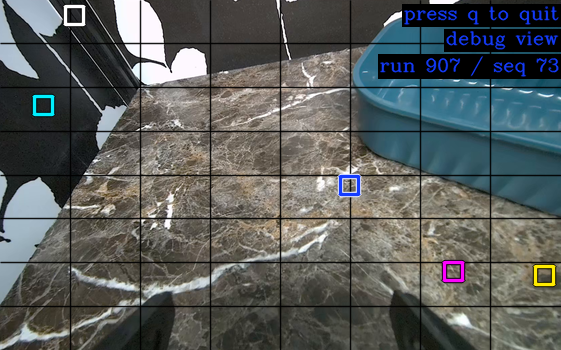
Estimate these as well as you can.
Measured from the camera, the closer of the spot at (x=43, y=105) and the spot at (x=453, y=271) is the spot at (x=453, y=271).
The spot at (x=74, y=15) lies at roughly 0.330 metres from the camera.
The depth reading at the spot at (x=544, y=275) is 0.142 metres.
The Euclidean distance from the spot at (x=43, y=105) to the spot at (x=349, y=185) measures 0.380 metres.
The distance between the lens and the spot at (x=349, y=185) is 0.206 metres.
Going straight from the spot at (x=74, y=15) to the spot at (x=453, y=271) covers 0.530 metres.
